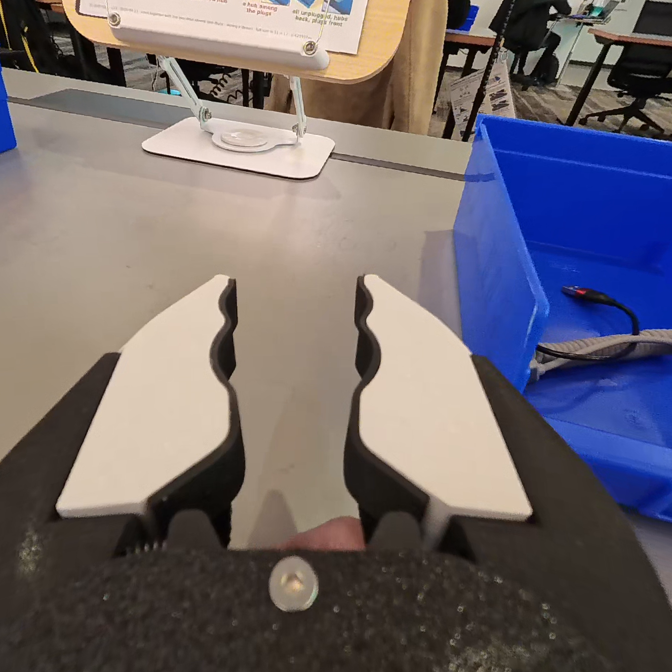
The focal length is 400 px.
<question>Depth estimate for the spot at pixel <98, 181>, please. Tell me briefly.</question>
<answer>Depth: 14.9 inches.</answer>
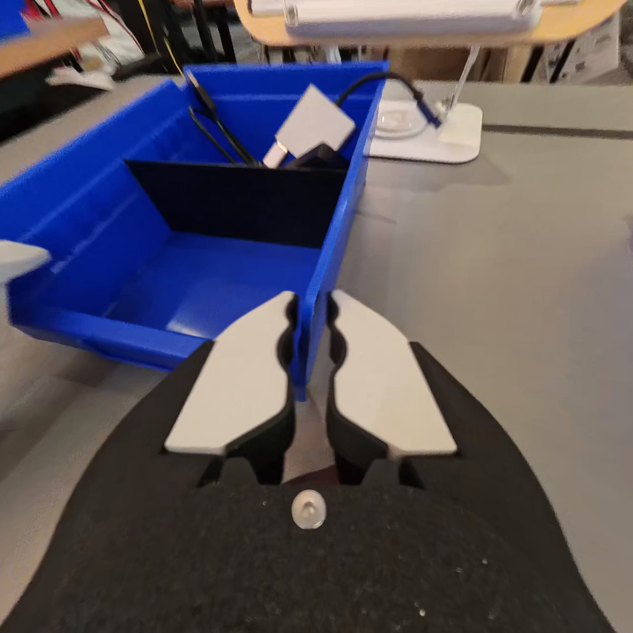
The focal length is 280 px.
<question>Depth estimate for the spot at pixel <594, 37>, please. Tell me briefly.</question>
<answer>Depth: 57.9 inches.</answer>
